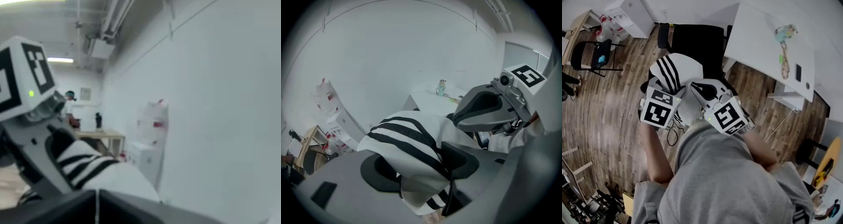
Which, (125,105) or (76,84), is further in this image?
(76,84)

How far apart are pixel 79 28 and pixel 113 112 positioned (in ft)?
7.116

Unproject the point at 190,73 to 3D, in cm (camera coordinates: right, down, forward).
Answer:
(46.5, -34.9, 117.4)

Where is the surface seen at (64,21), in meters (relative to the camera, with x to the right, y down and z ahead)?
(-1.662, -2.332, 2.402)

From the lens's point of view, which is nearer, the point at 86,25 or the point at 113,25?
the point at 113,25

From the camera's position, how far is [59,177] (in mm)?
96

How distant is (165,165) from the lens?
1314 mm

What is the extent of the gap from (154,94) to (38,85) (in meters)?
1.634

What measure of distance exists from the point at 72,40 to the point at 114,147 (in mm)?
3410

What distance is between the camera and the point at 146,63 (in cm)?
193.2

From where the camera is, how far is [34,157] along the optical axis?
81mm

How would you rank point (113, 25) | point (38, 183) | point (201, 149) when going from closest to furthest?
1. point (38, 183)
2. point (201, 149)
3. point (113, 25)

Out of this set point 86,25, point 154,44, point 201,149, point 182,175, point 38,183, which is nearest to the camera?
point 38,183

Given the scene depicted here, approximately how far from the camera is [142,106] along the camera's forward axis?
1417 mm

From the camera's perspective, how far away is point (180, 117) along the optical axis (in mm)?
1252

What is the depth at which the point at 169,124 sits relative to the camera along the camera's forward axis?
1376 mm

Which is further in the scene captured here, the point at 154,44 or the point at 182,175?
the point at 154,44

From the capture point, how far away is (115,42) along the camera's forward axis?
283.4cm

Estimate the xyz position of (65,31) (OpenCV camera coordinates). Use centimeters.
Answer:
(-185.0, -231.9, 273.7)

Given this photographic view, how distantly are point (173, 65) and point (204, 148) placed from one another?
87.2 cm

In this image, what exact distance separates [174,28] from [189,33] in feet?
0.883

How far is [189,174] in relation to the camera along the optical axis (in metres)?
1.024

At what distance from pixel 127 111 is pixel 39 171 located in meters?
2.402
